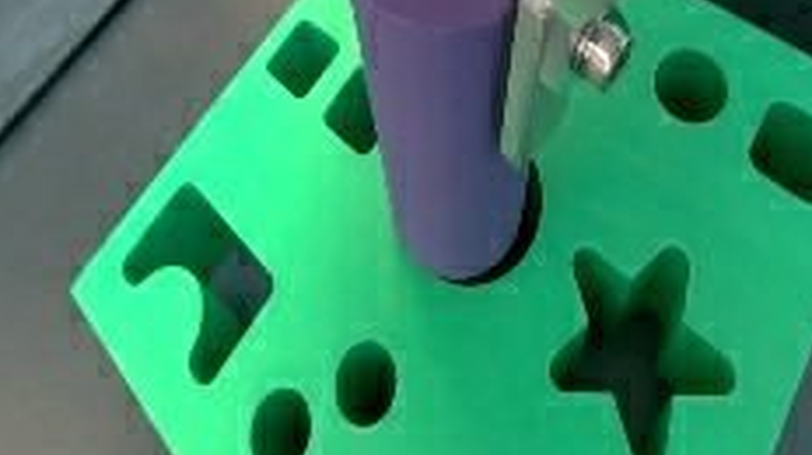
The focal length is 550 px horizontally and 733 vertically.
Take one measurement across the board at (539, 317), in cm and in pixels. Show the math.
True size ≈ 24.3 cm
Edges: (159, 172), (787, 412)
Size in pixels = √((787 − 159)² + (412 − 172)²) = 672 px
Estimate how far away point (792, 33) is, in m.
0.258
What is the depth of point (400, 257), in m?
0.204
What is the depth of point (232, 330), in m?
0.231
